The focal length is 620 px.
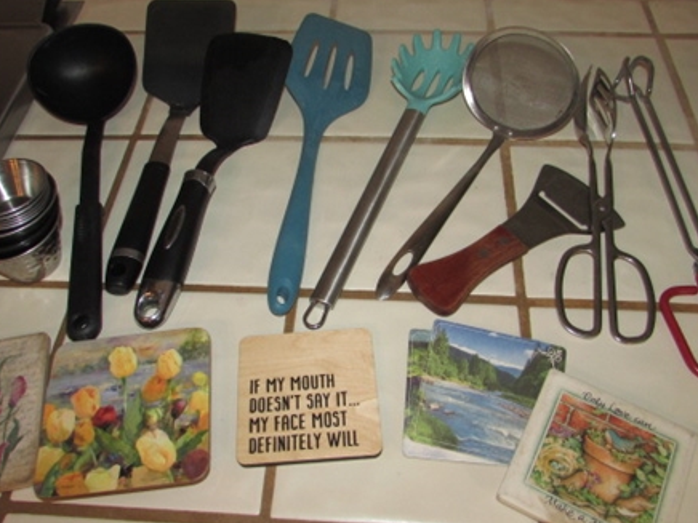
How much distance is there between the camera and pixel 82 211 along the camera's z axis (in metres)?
0.53

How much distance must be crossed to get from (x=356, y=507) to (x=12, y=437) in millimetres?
249

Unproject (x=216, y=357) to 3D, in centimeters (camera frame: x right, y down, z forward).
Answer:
(-10, 7, 49)

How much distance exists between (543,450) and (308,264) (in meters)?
0.23

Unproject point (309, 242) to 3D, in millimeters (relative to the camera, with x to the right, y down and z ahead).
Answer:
(-34, -17, 541)

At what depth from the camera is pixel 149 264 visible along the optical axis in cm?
50

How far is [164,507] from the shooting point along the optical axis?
43 cm

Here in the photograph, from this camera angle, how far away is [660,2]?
71 centimetres

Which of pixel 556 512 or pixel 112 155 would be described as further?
pixel 112 155

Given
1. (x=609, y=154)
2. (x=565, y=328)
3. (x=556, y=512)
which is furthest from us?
(x=609, y=154)

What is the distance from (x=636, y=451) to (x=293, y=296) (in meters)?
0.27

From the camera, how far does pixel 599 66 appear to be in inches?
25.9

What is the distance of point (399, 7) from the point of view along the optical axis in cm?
72

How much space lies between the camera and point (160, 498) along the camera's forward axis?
1.42 ft

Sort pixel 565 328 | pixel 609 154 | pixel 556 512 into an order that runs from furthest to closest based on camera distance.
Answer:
pixel 609 154
pixel 565 328
pixel 556 512

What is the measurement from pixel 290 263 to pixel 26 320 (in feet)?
0.73

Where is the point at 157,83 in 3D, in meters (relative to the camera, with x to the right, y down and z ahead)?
(-0.19, -0.18, 0.63)

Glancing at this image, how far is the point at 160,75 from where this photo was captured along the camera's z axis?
628 mm

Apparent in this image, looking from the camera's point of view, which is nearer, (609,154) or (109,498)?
(109,498)

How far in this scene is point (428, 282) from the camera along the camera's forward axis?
494 mm

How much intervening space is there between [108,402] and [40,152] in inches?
11.7

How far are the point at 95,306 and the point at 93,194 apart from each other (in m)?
0.11

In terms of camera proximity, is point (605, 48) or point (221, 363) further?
point (605, 48)
